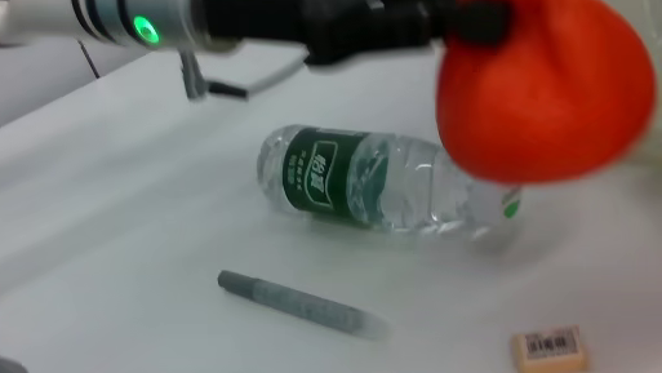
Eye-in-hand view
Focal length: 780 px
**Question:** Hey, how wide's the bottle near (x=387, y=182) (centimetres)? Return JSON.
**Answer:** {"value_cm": 5.9}

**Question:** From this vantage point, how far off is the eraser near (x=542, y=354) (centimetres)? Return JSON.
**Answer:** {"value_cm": 38.5}

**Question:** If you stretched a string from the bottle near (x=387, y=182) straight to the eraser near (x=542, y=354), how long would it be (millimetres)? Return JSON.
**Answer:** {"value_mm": 144}

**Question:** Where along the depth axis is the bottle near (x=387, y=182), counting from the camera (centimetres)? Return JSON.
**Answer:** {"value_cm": 47.9}

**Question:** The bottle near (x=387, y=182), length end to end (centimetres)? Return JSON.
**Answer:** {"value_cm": 18.1}

